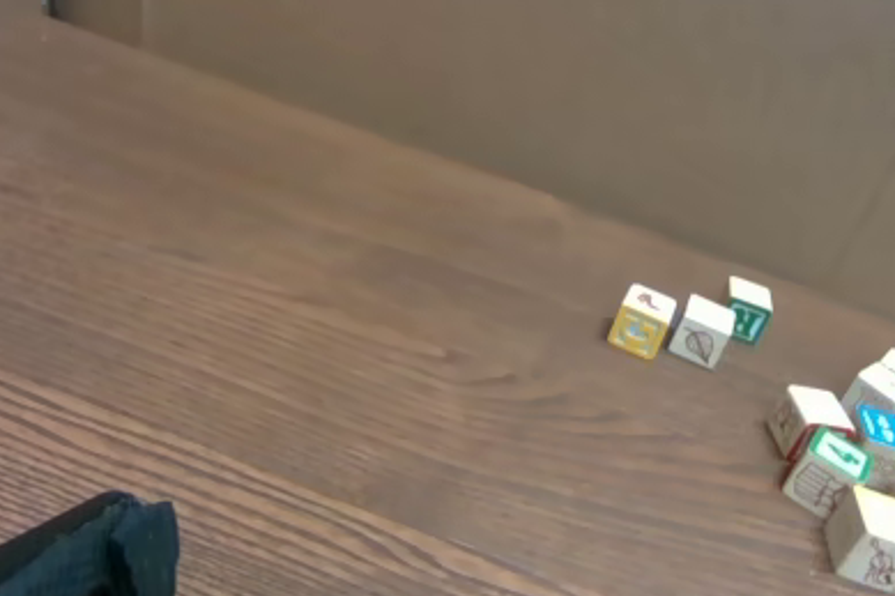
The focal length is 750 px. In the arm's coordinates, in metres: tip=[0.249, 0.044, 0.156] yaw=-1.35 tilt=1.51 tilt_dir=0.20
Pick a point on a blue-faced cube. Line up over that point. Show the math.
Blue-faced cube: pixel (886, 436)
Where the gripper would land: below the picture
Gap right in the picture ~ 0.248 m
Gap up in the picture ~ 0.239 m
Picture right, in the arm's axes = (cos(yaw), sin(yaw)) = (cos(-1.35), sin(-1.35)) = (0.219, -0.976)
Picture up, in the arm's axes = (-sin(yaw), cos(yaw)) = (0.976, 0.219)
Move = gap right * picture right + gap up * picture up = 0.248 * (0.219, -0.976) + 0.239 * (0.976, 0.219) = (0.288, -0.190) m
Target = tip + move = (0.249, 0.044) + (0.288, -0.190) = (0.537, -0.146) m
Length of the move = sqrt(0.288**2 + (-0.190)**2) = 0.345 m
Lined up before the move (within 0.02 m)? 0.345 >= 0.02, so no
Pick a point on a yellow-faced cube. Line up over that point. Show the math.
Yellow-faced cube: pixel (645, 316)
Where the gripper would land: below the picture
Gap right in the picture ~ 0.122 m
Gap up in the picture ~ 0.310 m
Picture right, in the arm's axes = (cos(yaw), sin(yaw)) = (cos(-1.35), sin(-1.35)) = (0.219, -0.976)
Picture up, in the arm's axes = (-sin(yaw), cos(yaw)) = (0.976, 0.219)
Move = gap right * picture right + gap up * picture up = 0.122 * (0.219, -0.976) + 0.310 * (0.976, 0.219) = (0.329, -0.051) m
Target = tip + move = (0.249, 0.044) + (0.329, -0.051) = (0.578, -0.007) m
Length of the move = sqrt(0.329**2 + (-0.051)**2) = 0.333 m
Lined up before the move (within 0.02 m)? 0.333 >= 0.02, so no
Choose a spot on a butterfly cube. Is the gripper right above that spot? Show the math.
Butterfly cube: pixel (702, 332)
Where the gripper would land: below the picture
Gap right in the picture ~ 0.162 m
Gap up in the picture ~ 0.315 m
Picture right, in the arm's axes = (cos(yaw), sin(yaw)) = (cos(-1.35), sin(-1.35)) = (0.219, -0.976)
Picture up, in the arm's axes = (-sin(yaw), cos(yaw)) = (0.976, 0.219)
Move = gap right * picture right + gap up * picture up = 0.162 * (0.219, -0.976) + 0.315 * (0.976, 0.219) = (0.343, -0.089) m
Target = tip + move = (0.249, 0.044) + (0.343, -0.089) = (0.592, -0.045) m
Length of the move = sqrt(0.343**2 + (-0.089)**2) = 0.354 m
Lined up (within 0.02 m)? 0.354 >= 0.02, so no
